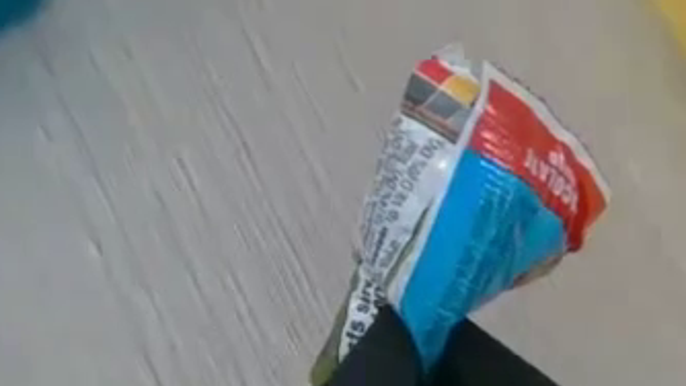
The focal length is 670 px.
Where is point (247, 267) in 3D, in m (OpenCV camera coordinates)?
(-0.038, 0.030, 0.266)

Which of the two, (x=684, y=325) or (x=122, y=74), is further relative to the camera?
(x=122, y=74)

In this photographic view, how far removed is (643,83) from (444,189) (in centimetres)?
20.9

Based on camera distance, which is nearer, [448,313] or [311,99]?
[448,313]

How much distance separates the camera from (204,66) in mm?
284

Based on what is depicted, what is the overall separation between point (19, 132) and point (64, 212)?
0.040 m

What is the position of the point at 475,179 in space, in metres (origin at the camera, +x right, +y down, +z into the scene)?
(0.018, -0.002, 0.090)

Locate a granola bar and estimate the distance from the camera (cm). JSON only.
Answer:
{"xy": [467, 214], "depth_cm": 8.9}

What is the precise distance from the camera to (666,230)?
0.834 feet

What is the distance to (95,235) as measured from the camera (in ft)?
0.907

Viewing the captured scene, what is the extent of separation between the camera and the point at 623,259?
254 mm

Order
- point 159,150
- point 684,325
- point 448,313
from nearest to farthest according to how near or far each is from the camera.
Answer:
point 448,313, point 684,325, point 159,150

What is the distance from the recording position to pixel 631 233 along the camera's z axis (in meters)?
0.255

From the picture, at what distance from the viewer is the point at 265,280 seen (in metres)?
0.264

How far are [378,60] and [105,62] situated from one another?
0.378ft

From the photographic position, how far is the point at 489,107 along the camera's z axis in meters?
0.094

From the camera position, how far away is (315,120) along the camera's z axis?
0.276 m

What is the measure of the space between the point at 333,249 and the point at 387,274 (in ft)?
0.560
